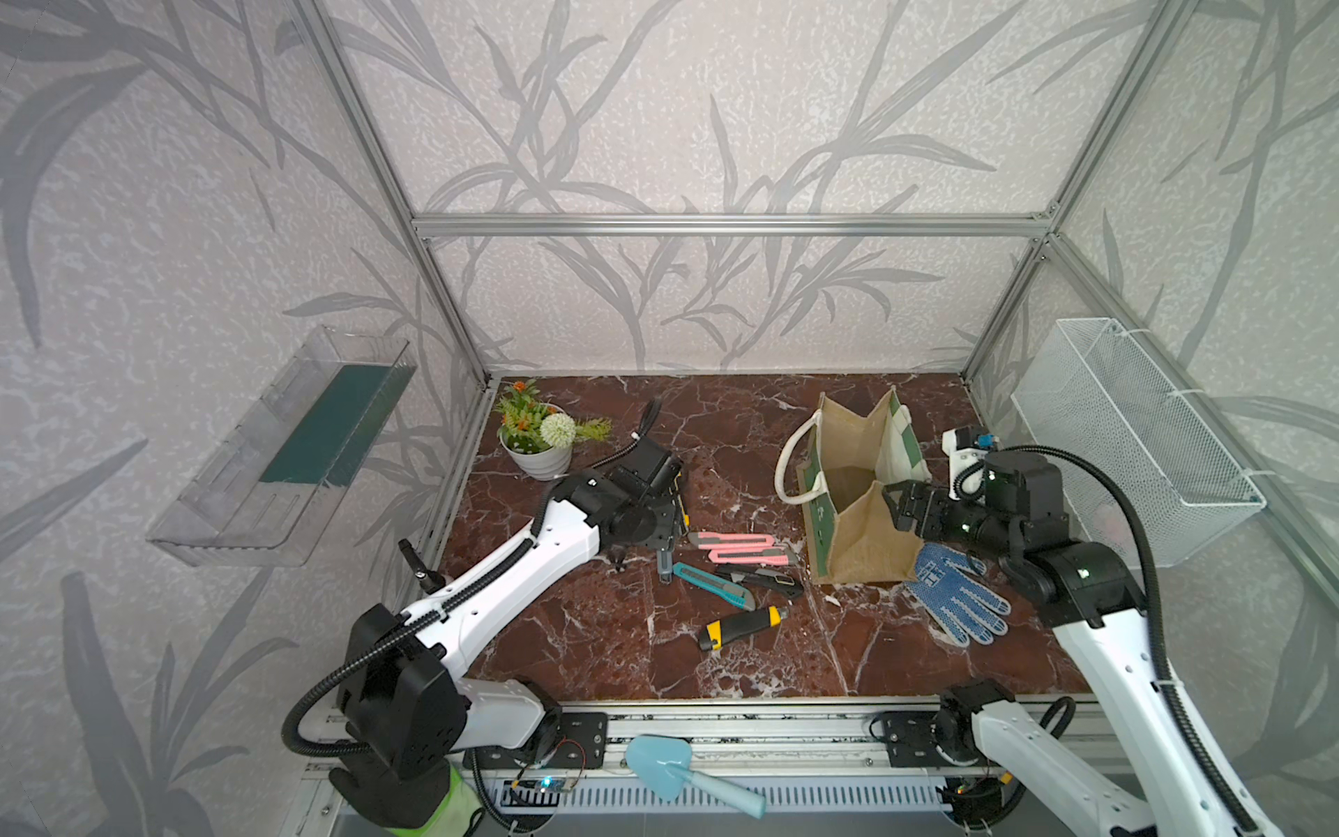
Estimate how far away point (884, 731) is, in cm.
75.3
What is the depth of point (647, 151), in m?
0.884
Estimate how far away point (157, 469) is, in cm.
53.8
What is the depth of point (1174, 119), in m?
0.738
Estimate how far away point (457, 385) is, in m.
1.191
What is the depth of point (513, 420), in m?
0.909
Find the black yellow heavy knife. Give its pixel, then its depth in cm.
(720, 632), 83.4 cm
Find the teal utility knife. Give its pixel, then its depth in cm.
(739, 596), 87.6 cm
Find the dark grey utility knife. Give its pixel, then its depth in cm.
(765, 582), 89.8 cm
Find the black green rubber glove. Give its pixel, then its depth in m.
(407, 788), 0.690 m
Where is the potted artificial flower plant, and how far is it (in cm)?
(538, 437), 93.4 cm
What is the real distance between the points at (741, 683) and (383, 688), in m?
0.524
